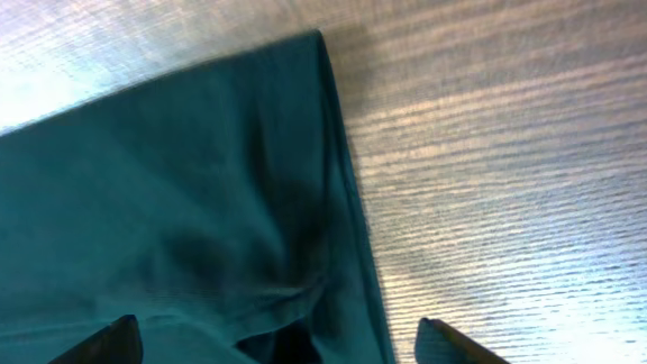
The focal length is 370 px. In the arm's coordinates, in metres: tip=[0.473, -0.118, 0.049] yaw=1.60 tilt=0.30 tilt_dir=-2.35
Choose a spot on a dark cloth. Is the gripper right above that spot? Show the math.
Dark cloth: at (161, 207)
Going straight down, the gripper lands at: (314, 259)
Offset right in the picture ≈ -0.070 m
Offset up in the picture ≈ 0.017 m
Picture right, in the arm's axes = (cos(yaw), sin(yaw)) = (cos(1.60), sin(1.60)) = (-0.029, 1.000)
Picture up, in the arm's axes = (-sin(yaw), cos(yaw)) = (-1.000, -0.029)
Move = offset right × picture right + offset up × picture up = -0.070 × (-0.029, 1.000) + 0.017 × (-1.000, -0.029) = (-0.015, -0.070) m
Goal = tip + move = (0.473, -0.118) + (-0.015, -0.070) = (0.458, -0.188) m
Length of the move = √((-0.015)² + (-0.070)²) = 0.072 m
Lined up (within 0.02 m)? 0.072 ≥ 0.02, so no
